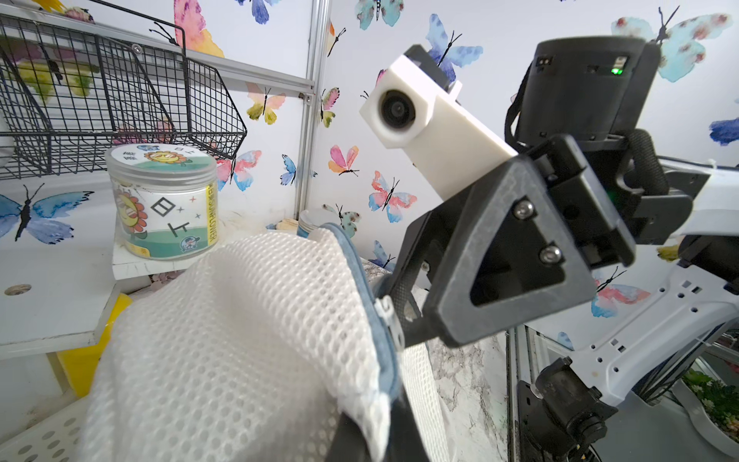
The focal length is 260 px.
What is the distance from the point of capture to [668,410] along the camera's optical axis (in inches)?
22.48

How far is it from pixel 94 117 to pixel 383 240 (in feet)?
2.08

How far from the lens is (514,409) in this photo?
48.0 cm

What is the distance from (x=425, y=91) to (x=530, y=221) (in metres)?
0.07

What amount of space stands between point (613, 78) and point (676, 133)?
550 millimetres

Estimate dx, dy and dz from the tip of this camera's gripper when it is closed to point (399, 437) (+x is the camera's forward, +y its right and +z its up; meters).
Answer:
(-0.034, 0.006, 0.006)

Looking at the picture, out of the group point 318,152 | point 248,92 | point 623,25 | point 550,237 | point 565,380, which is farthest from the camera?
point 318,152

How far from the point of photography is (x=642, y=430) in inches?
20.17

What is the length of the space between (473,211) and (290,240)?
6.8 centimetres

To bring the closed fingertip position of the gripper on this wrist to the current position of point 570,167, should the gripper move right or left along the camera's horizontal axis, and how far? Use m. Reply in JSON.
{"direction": "right", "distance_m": 0.083}

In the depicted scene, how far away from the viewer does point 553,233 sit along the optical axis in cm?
9.8

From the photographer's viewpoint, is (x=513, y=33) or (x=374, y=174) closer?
(x=513, y=33)

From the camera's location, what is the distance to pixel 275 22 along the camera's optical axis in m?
0.59

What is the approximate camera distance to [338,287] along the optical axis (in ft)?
0.25

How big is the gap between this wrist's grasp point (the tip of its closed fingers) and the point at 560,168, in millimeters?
114

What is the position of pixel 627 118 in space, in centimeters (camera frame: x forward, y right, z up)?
(14.0, 13.7, 6.0)

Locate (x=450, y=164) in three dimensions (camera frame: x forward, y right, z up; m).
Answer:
(0.139, 0.042, 0.036)

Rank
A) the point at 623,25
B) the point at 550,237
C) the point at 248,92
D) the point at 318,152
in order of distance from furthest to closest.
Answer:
the point at 318,152 > the point at 248,92 > the point at 623,25 > the point at 550,237

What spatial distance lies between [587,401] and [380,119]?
17.71 inches

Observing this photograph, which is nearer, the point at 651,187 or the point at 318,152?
the point at 651,187

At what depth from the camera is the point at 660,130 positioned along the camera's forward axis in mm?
475

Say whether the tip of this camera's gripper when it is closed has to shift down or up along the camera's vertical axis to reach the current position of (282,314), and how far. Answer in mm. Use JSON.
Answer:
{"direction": "up", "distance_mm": 30}

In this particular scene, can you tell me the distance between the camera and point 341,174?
0.79 m

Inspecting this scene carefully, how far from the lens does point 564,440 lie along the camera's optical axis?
0.39m

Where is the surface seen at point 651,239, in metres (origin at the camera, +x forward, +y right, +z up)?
(0.161, 0.173, -0.002)
